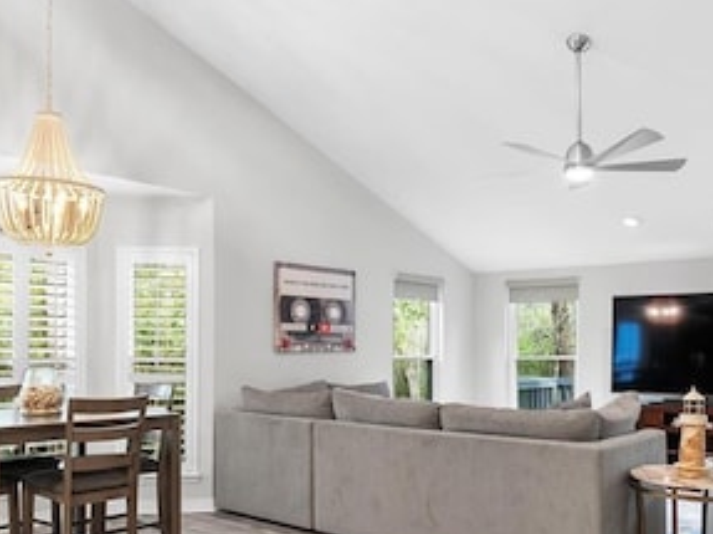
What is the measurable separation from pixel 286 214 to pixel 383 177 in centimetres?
101

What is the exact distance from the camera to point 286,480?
16.3 ft

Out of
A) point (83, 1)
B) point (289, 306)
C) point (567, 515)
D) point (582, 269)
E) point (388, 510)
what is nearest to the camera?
point (567, 515)

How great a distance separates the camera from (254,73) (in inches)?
232

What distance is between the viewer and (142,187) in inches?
214

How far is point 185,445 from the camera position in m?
5.49

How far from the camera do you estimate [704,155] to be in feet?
17.2

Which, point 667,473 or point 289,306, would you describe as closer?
point 667,473

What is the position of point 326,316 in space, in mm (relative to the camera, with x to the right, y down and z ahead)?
(-255, 451, 6572)

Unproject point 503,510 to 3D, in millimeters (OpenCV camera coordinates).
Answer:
(772, 1284, 3840)

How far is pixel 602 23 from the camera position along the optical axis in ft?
14.1

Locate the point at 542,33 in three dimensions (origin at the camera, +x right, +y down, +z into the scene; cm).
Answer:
(108, -133, 450)

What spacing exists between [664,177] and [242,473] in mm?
3780

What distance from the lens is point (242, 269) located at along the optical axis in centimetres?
594

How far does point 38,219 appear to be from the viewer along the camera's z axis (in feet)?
12.2

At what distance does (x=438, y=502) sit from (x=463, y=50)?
109 inches

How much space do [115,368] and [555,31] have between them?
3656 mm

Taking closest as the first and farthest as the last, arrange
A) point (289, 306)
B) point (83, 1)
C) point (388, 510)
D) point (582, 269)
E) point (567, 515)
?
point (567, 515) < point (388, 510) < point (83, 1) < point (289, 306) < point (582, 269)

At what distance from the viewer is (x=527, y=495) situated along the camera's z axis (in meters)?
3.75

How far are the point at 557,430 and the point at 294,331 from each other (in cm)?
293

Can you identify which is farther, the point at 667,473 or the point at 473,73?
the point at 473,73

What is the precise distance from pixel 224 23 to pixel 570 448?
12.0 feet

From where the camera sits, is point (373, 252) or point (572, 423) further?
point (373, 252)
